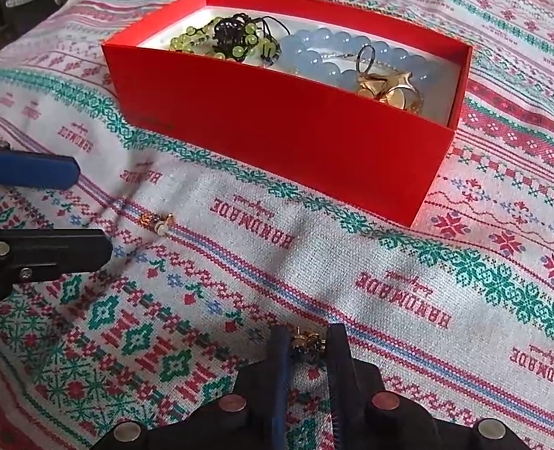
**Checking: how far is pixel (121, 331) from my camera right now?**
12.2cm

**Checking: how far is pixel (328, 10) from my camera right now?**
17.8cm

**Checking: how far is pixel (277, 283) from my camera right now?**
13.7cm

